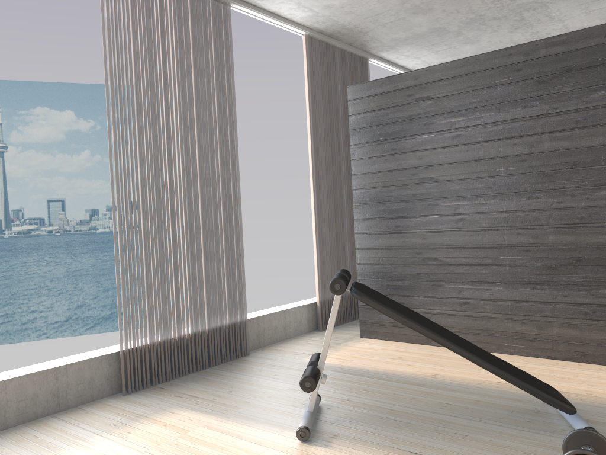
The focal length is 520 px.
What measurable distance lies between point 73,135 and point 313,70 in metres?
29.2

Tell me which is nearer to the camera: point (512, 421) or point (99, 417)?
point (512, 421)

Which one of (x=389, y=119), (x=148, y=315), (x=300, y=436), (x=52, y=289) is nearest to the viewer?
(x=300, y=436)

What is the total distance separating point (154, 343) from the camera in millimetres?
3420

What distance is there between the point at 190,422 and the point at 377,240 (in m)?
2.20

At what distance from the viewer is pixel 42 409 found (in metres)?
2.93

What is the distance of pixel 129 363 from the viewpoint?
3268 mm

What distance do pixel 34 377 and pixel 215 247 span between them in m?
1.46

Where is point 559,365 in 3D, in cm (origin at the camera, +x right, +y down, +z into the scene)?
(166, 89, 340)

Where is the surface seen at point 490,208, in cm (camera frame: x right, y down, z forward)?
(134, -14, 375)

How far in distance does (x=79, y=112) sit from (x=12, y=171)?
497cm

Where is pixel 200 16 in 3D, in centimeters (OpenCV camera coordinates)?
(-74, -154, 383)

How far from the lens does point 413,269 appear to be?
4146mm

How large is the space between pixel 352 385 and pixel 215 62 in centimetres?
250

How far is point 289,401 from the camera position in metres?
2.98

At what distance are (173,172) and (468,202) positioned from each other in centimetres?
213

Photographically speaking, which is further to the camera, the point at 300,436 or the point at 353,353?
the point at 353,353

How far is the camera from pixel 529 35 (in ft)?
17.4

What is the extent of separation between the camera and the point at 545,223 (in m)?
3.52

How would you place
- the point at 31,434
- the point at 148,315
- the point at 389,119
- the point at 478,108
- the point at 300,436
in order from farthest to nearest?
the point at 389,119 → the point at 478,108 → the point at 148,315 → the point at 31,434 → the point at 300,436

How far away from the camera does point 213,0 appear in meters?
3.92

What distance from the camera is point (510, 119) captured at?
11.9 feet

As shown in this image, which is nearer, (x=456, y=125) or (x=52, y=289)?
(x=456, y=125)
